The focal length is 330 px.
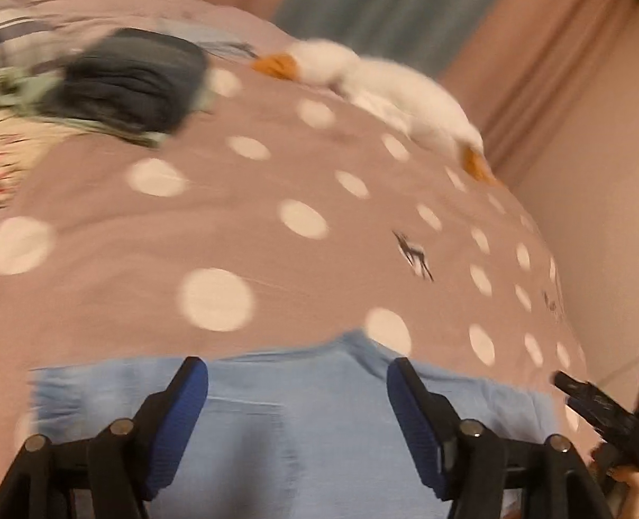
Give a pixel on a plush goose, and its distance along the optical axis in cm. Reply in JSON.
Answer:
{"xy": [380, 82], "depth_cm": 82.1}

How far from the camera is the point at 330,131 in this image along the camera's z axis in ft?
2.03

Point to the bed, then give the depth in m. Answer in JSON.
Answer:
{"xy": [247, 230], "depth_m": 0.367}

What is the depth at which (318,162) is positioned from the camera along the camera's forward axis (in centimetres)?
58.0

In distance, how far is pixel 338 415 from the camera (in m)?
0.26

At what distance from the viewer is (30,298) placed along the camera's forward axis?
18.1 centimetres

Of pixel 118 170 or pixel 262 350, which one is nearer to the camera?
pixel 262 350

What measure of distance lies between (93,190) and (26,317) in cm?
16.9

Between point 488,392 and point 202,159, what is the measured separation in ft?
1.69

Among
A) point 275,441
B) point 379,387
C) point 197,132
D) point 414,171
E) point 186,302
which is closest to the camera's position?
point 275,441

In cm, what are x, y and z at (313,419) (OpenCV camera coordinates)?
(-0.4, 12.8, 23.7)

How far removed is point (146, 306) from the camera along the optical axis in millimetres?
240

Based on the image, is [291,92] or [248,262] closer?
[248,262]

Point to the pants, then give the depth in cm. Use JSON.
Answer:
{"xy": [301, 442], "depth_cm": 21.6}

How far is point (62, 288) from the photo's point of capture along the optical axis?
204 millimetres

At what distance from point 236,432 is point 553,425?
0.53 meters

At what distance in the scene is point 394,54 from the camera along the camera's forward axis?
1182 millimetres

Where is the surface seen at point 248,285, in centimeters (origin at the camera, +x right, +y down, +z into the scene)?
(-7.0, 2.5, 31.2)

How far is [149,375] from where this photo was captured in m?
0.17

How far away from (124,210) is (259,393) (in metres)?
0.23
